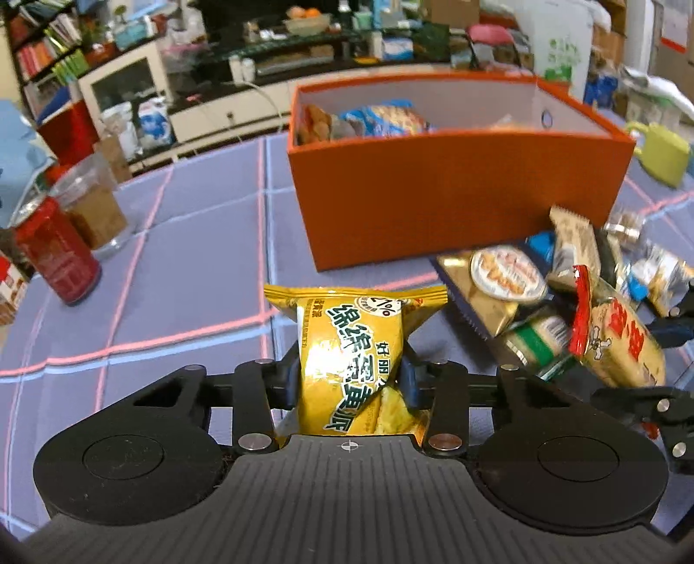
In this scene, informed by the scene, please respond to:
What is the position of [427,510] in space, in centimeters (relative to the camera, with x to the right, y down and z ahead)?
(1.3, 4.2, 4.4)

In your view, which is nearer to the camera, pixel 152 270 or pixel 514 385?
pixel 514 385

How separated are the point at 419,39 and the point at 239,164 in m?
1.342

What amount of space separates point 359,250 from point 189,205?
0.754 ft

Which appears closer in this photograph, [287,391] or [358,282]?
[287,391]

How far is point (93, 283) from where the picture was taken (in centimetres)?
26.5

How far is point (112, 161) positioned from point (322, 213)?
4.858 ft

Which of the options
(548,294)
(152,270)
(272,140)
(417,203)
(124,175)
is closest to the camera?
(548,294)

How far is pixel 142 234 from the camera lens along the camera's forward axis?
1.023 ft

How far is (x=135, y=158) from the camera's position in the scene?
49.31 inches

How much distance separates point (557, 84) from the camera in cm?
132.7

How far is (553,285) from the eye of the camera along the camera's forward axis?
16.7 cm

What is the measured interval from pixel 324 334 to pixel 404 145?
118 millimetres

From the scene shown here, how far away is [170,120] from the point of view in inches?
47.18

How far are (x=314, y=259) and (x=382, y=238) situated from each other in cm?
5.2

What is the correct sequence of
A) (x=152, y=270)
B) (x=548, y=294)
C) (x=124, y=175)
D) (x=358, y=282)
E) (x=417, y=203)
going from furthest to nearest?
(x=124, y=175), (x=152, y=270), (x=358, y=282), (x=417, y=203), (x=548, y=294)

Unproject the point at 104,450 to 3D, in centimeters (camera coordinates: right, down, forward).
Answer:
(-5.4, 3.9, 4.6)

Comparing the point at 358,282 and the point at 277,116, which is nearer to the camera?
the point at 358,282

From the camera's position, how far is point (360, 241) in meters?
0.227

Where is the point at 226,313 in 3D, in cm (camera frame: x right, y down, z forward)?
(-9.4, 3.1, 22.6)

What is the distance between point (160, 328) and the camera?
0.221 metres

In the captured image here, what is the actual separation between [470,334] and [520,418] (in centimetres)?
13.5

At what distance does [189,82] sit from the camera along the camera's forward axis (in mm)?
1263
